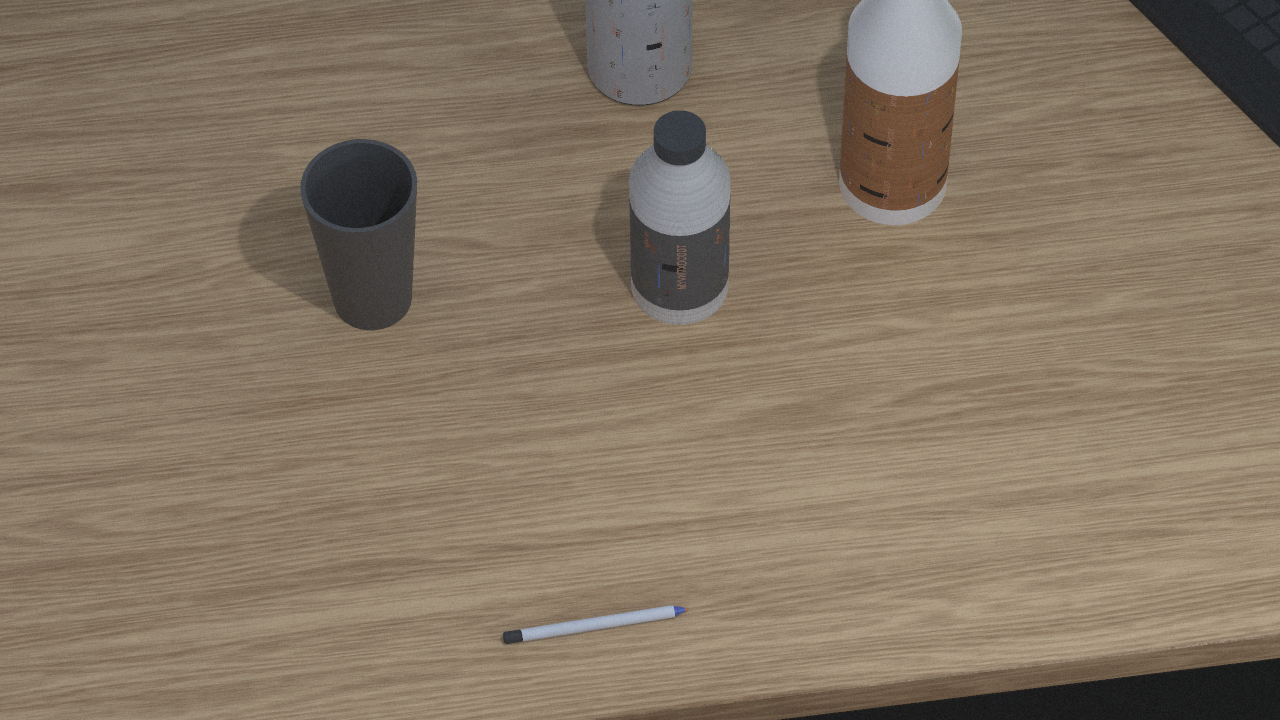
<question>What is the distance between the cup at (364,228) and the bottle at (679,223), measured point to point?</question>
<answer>0.18 metres</answer>
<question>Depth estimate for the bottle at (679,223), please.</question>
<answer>2.05 metres</answer>
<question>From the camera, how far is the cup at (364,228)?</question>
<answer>2.04 metres</answer>
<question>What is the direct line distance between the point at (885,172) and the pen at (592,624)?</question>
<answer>0.34 metres</answer>
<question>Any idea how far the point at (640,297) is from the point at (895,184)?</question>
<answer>0.17 metres</answer>
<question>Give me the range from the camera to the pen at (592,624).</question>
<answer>2.01 metres</answer>
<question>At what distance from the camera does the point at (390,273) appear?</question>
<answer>2.09 metres</answer>
